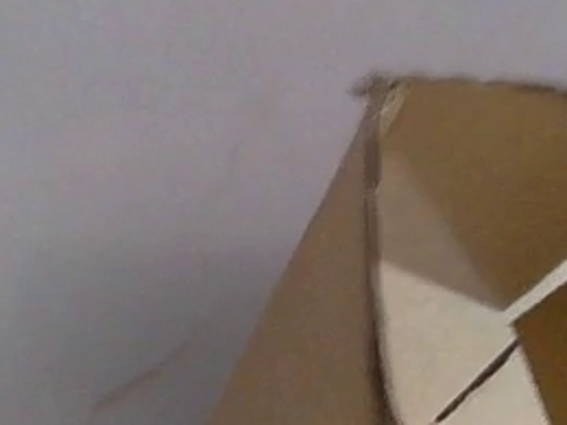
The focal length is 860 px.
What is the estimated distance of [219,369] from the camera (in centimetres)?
21.4

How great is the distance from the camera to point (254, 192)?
224 mm

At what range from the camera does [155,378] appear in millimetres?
208

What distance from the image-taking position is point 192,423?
210 millimetres

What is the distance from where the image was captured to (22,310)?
19.7 centimetres

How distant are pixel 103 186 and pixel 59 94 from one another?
0.078 ft

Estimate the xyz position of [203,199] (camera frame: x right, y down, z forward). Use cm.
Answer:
(-2.0, -0.3, 21.9)

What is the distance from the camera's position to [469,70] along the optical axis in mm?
257

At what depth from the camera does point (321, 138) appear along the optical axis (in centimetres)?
23.4

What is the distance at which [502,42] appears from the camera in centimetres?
26.4

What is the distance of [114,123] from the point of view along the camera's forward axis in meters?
0.212

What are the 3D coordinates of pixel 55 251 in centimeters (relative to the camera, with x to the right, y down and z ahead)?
(-5.3, 0.9, 20.2)

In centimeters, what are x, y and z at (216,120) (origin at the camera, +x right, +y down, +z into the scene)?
(-1.7, -2.3, 22.3)
